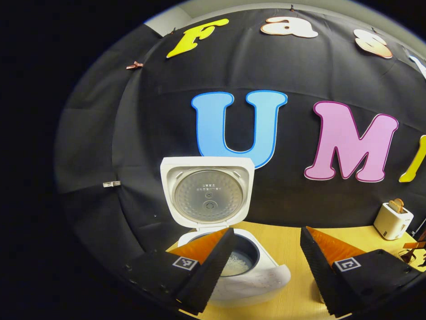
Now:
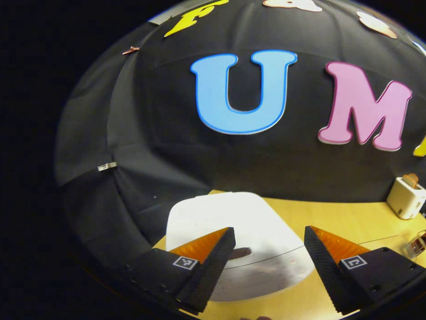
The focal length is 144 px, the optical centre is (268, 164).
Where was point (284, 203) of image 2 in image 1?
[275, 229]
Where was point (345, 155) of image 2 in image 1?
[330, 188]
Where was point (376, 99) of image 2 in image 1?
[360, 136]
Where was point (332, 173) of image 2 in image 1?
[318, 203]
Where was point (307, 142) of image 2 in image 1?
[294, 178]
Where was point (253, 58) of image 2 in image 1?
[248, 98]
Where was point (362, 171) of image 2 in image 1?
[346, 201]
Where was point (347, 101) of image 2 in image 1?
[331, 140]
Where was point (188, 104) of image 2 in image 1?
[190, 139]
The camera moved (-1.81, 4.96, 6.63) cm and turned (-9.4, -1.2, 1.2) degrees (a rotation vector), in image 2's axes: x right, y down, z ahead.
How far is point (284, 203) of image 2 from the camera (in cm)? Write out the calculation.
Same point in image 1: (275, 229)
Lens distortion: too large to triangulate
Depth ~ 63.4 cm
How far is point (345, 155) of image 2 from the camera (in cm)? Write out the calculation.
Same point in image 1: (330, 188)
Lens distortion: too large to triangulate
Depth ~ 45.8 cm
